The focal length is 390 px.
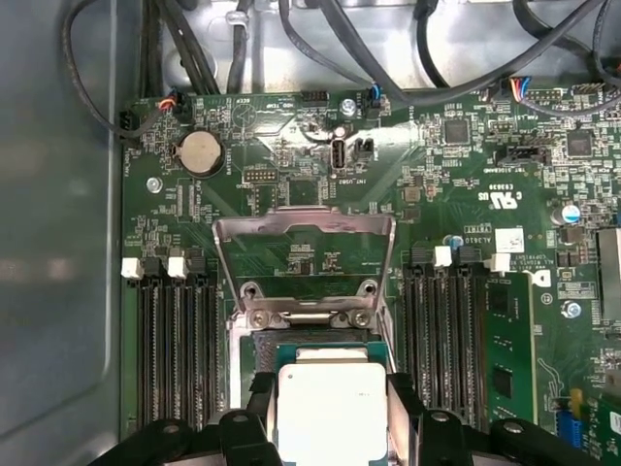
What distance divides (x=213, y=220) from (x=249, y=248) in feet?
0.071

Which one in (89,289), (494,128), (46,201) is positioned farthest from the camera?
(494,128)

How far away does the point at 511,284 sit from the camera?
0.153 m

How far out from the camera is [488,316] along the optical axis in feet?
0.548

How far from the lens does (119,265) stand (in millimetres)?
183

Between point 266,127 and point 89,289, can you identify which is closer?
point 89,289

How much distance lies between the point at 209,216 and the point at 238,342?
6.0 cm

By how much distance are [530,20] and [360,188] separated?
108 millimetres

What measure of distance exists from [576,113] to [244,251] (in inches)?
6.39

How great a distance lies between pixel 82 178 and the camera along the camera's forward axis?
160mm

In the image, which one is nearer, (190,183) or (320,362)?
(320,362)

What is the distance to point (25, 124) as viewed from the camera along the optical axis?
0.421 feet

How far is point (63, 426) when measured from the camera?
5.66 inches

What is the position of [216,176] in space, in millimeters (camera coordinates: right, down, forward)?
(-44, -29, 186)

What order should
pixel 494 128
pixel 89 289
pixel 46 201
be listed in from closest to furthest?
pixel 46 201 → pixel 89 289 → pixel 494 128

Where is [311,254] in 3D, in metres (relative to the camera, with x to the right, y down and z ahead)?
(0.002, 0.008, 0.182)

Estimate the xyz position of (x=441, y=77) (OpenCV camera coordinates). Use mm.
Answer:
(65, -79, 188)

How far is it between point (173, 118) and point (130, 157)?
2.8 cm

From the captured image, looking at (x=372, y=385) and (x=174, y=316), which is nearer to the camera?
(x=372, y=385)

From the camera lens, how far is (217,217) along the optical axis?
0.184 m

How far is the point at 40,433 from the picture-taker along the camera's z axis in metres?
0.132

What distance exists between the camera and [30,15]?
5.19 inches

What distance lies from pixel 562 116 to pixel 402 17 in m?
0.095
